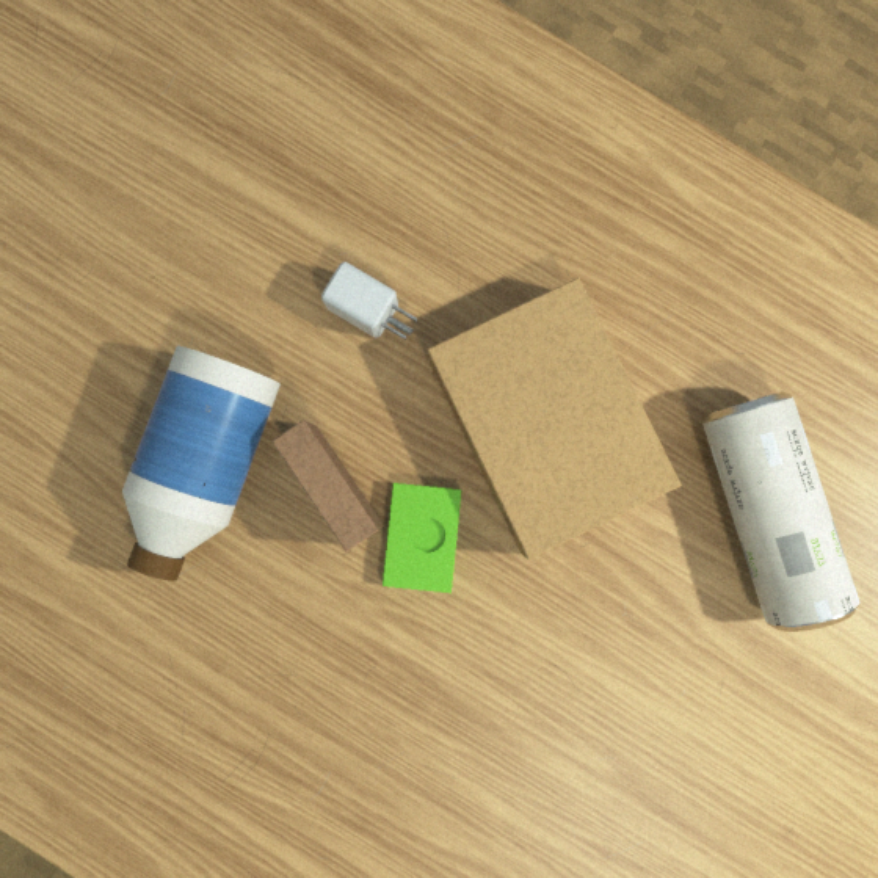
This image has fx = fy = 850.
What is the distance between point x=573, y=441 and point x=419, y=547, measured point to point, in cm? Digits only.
11.5
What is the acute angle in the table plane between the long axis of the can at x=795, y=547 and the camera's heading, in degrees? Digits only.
19
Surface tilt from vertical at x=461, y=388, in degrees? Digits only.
90
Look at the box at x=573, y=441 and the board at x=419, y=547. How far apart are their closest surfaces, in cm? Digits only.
1.6
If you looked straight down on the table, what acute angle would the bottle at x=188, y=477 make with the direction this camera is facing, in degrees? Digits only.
17
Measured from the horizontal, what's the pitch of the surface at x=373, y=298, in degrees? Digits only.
0
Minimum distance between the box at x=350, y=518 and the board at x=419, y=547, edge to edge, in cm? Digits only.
0.3
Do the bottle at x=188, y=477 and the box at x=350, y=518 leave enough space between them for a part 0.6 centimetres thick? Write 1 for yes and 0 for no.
1
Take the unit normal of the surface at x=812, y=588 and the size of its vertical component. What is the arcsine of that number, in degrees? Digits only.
79
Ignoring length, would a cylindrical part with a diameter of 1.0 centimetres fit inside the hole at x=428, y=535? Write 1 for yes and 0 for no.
1
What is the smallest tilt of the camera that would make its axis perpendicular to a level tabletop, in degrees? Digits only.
3
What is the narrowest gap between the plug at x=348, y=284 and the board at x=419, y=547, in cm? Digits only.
8.7
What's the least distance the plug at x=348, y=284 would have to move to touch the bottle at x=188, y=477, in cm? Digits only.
5.5
